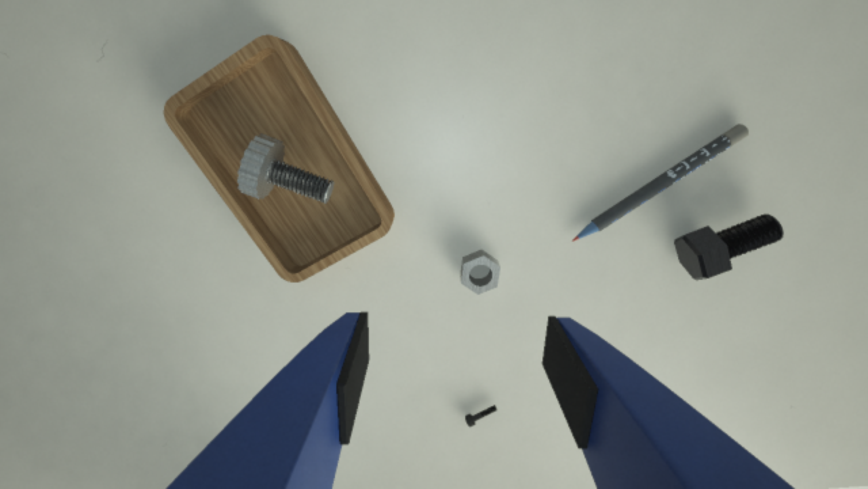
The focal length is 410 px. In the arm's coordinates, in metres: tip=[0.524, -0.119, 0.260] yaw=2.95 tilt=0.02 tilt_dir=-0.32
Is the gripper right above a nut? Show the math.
Nut: pixel (483, 281)
Where the gripper would land: (446, 210)
Offset right in the picture: about 0.028 m
Offset up in the picture: about -0.050 m
Picture right, in the arm's axes = (cos(yaw), sin(yaw)) = (cos(2.95), sin(2.95)) = (-0.982, 0.190)
Picture up, in the arm's axes = (-sin(yaw), cos(yaw)) = (-0.190, -0.982)
Move = offset right * picture right + offset up * picture up = 0.028 * (-0.982, 0.190) + (-0.050) * (-0.190, -0.982) = (-0.018, 0.054) m
Target = tip + move = (0.524, -0.119) + (-0.018, 0.054) = (0.506, -0.065) m
Length of the move = sqrt((-0.018)^2 + 0.054^2) = 0.057 m
Lined up (within 0.02 m)? 0.057 >= 0.02, so no
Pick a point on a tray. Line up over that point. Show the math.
Tray: pixel (285, 114)
Where the gripper would land: (446, 210)
Offset right in the picture: about -0.105 m
Offset up in the picture: about 0.061 m
Picture right, in the arm's axes = (cos(yaw), sin(yaw)) = (cos(2.95), sin(2.95)) = (-0.982, 0.190)
Picture up, in the arm's axes = (-sin(yaw), cos(yaw)) = (-0.190, -0.982)
Move = offset right * picture right + offset up * picture up = -0.105 * (-0.982, 0.190) + 0.061 * (-0.190, -0.982) = (0.092, -0.080) m
Target = tip + move = (0.524, -0.119) + (0.092, -0.080) = (0.616, -0.199) m
Length of the move = sqrt(0.092^2 + (-0.080)^2) = 0.122 m
Lined up already (within 0.02 m)? 0.122 >= 0.02, so no
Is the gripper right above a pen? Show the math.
Pen: pixel (665, 179)
Where the gripper would land: (446, 210)
Offset right in the picture: about 0.141 m
Offset up in the picture: about 0.027 m
Picture right, in the arm's axes = (cos(yaw), sin(yaw)) = (cos(2.95), sin(2.95)) = (-0.982, 0.190)
Picture up, in the arm's axes = (-sin(yaw), cos(yaw)) = (-0.190, -0.982)
Move = offset right * picture right + offset up * picture up = 0.141 * (-0.982, 0.190) + 0.027 * (-0.190, -0.982) = (-0.144, 0.000) m
Target = tip + move = (0.524, -0.119) + (-0.144, 0.000) = (0.380, -0.119) m
Length of the move = sqrt((-0.144)^2 + 0.000^2) = 0.144 m
Lined up (within 0.02 m)? 0.144 >= 0.02, so no
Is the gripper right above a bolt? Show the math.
Bolt: pixel (270, 169)
Where the gripper would land: (446, 210)
Offset right in the picture: about -0.108 m
Offset up in the picture: about 0.030 m
Picture right, in the arm's axes = (cos(yaw), sin(yaw)) = (cos(2.95), sin(2.95)) = (-0.982, 0.190)
Picture up, in the arm's axes = (-sin(yaw), cos(yaw)) = (-0.190, -0.982)
Move = offset right * picture right + offset up * picture up = -0.108 * (-0.982, 0.190) + 0.030 * (-0.190, -0.982) = (0.100, -0.050) m
Target = tip + move = (0.524, -0.119) + (0.100, -0.050) = (0.624, -0.169) m
Length of the move = sqrt(0.100^2 + (-0.050)^2) = 0.112 m
Lined up (within 0.02 m)? 0.112 >= 0.02, so no
